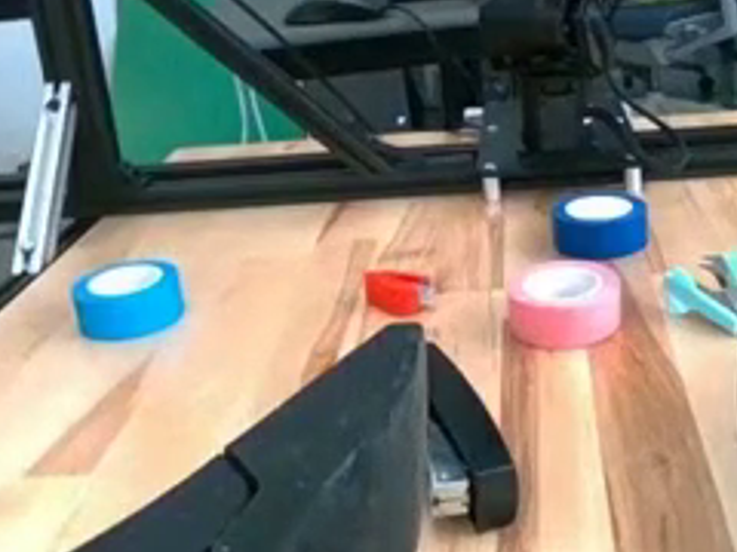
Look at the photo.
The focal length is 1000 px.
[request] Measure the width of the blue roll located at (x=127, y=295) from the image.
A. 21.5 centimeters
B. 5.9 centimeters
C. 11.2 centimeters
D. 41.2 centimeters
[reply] B
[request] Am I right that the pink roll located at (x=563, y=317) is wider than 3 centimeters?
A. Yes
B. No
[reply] A
